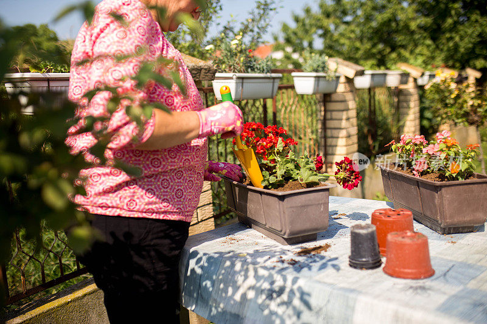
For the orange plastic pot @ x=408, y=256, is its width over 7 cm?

Yes.

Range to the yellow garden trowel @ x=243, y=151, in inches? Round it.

82 in.

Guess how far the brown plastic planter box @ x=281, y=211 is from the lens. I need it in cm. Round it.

194 cm.

